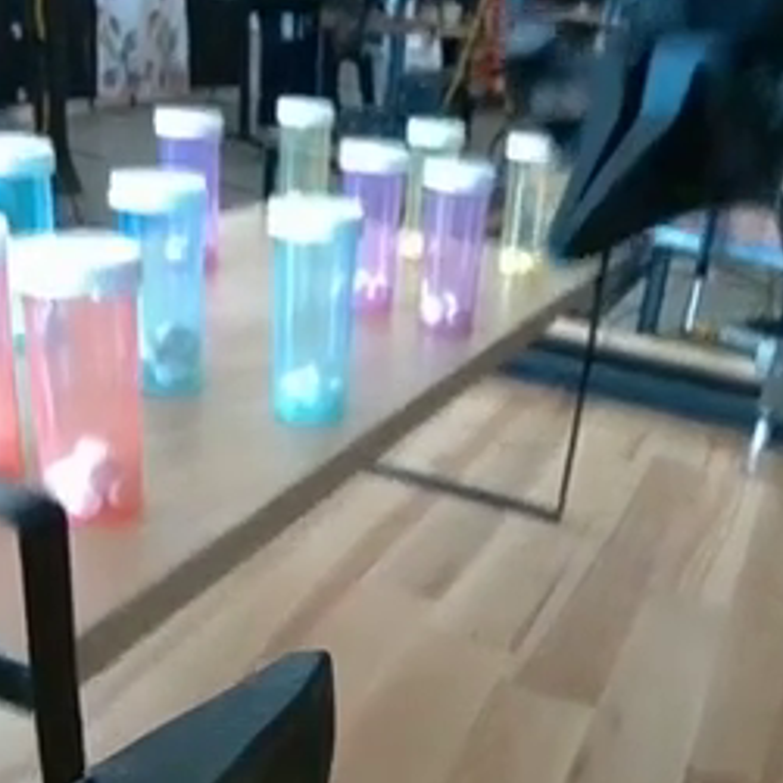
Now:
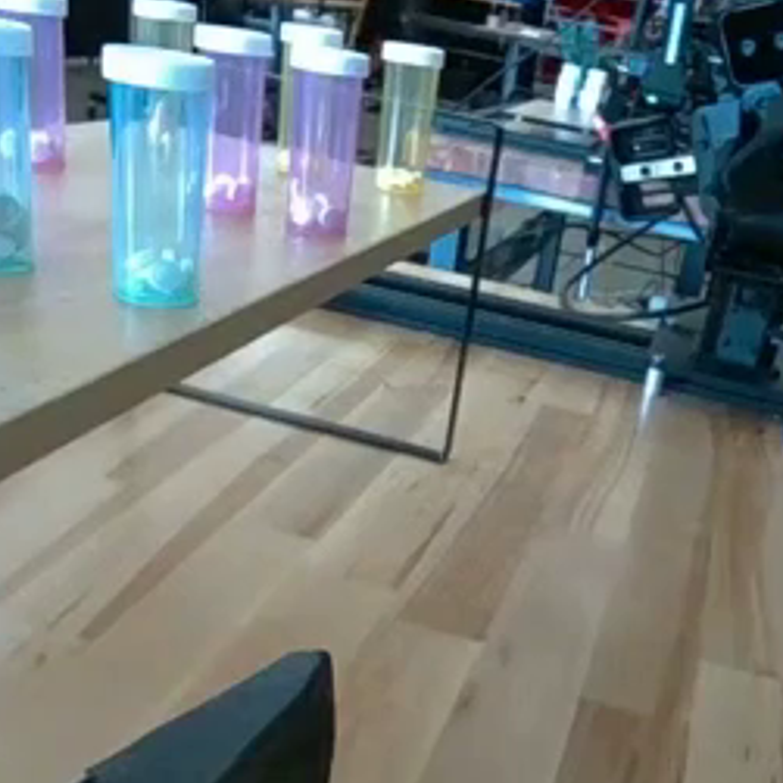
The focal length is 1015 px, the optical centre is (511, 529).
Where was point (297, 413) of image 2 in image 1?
[419, 470]
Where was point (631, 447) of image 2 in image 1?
[740, 504]
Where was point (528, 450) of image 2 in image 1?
[638, 508]
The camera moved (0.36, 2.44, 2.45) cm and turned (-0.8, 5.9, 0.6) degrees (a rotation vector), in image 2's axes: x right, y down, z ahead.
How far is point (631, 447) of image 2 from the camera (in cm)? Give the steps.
In image 1: (740, 504)
Lens distortion: small
Corrected for the turn = (740, 504) rotated by (0.8, -5.9, -0.6) degrees = (632, 489)
Disparity in y = 489 - 447 = 42 px
Pixels from centre = 489 - 529 = -40 px
Depth = (focal length * move down - pixels from centre * move ahead) / disparity = (1015 * 2.44 - (-40) * 2.45) / 42 = (2476.6 - (-98)) / 42 = 2574.6 / 42 = 61.3 cm
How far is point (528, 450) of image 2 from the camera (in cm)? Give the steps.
In image 1: (638, 508)
Lens distortion: small
Corrected for the turn = (638, 508) rotated by (0.8, -5.9, -0.6) degrees = (533, 493)
Disparity in y = 493 - 450 = 43 px
Pixels from centre = 493 - 529 = -36 px
Depth = (focal length * move down - pixels from centre * move ahead) / disparity = (1015 * 2.44 - (-36) * 2.45) / 43 = (2476.6 - (-88.2)) / 43 = 2564.8 / 43 = 59.6 cm
